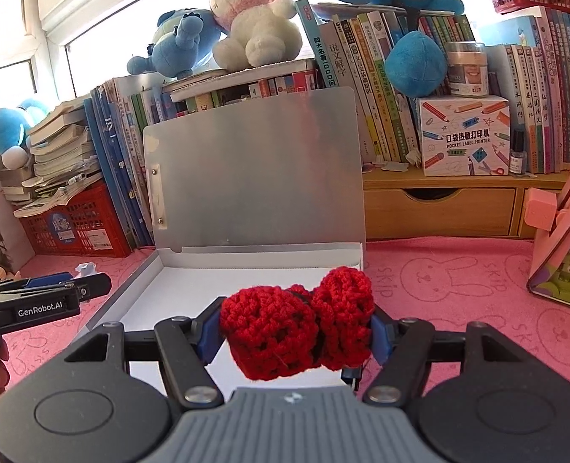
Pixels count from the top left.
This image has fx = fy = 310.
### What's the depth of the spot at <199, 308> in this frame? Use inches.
13.8

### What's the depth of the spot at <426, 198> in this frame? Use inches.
14.6

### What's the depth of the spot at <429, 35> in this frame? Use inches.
12.0

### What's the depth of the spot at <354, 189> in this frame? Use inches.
13.9

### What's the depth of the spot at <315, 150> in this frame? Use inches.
14.1

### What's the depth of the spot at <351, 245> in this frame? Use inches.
14.1

